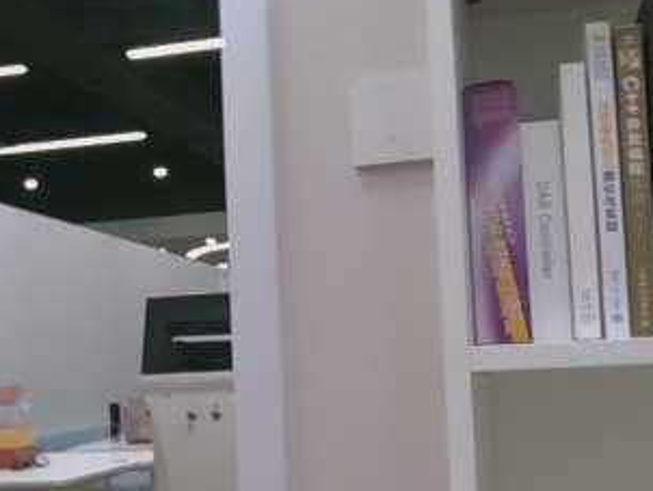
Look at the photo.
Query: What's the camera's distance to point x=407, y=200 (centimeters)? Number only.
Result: 86.7
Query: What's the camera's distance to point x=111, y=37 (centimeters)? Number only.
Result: 623.6
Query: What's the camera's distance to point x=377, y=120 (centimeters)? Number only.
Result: 87.8
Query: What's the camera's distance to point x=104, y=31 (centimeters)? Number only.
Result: 625.5
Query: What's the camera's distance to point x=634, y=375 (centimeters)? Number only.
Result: 78.5
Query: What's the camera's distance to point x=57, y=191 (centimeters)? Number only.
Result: 673.4
